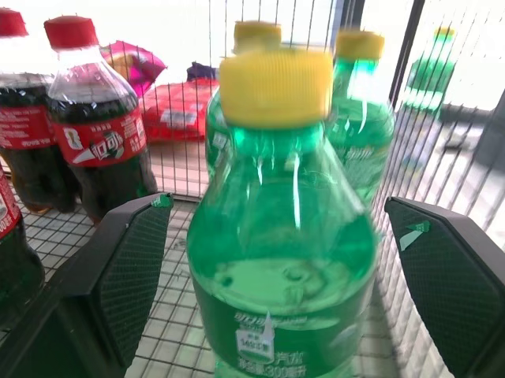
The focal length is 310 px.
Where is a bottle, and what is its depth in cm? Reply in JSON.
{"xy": [93, 104], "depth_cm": 21.3}
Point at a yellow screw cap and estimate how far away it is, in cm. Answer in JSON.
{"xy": [274, 88], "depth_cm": 6.9}
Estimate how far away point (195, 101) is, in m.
0.450
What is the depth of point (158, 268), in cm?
8.7
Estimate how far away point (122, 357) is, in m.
0.064
